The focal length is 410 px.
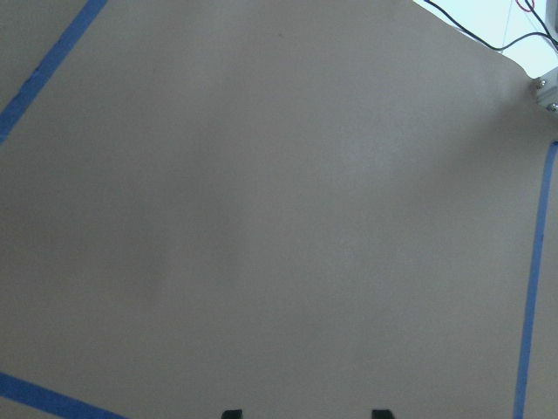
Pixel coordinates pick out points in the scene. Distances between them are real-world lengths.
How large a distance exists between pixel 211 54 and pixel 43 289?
0.622 feet

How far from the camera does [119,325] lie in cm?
22.8

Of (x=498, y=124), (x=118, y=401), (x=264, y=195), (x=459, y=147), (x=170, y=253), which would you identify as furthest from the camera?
(x=498, y=124)

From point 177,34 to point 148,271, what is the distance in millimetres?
168

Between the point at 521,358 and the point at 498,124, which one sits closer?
the point at 521,358

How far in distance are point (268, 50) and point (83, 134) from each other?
14.9 centimetres

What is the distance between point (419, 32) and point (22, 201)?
347mm

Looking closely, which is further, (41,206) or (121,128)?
(121,128)

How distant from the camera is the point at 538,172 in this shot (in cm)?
37.5

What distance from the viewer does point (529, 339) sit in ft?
1.05

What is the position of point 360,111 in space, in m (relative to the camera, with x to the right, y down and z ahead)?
(0.065, -0.080, 0.325)

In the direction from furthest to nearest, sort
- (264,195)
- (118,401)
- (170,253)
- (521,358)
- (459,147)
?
(459,147), (521,358), (264,195), (170,253), (118,401)

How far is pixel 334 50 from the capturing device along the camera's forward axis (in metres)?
0.33

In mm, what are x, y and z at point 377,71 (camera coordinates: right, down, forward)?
(82, -118, 342)

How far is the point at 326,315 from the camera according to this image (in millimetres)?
269

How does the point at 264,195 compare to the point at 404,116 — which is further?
the point at 404,116

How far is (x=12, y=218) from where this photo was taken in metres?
0.23

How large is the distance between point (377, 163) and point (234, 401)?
19.7cm

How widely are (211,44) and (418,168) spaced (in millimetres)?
187

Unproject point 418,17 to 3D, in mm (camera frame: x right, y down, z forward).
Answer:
(129, -181, 376)

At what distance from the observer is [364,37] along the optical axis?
34.6 centimetres

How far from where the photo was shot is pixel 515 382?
1.002 ft

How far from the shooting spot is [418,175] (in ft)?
1.07
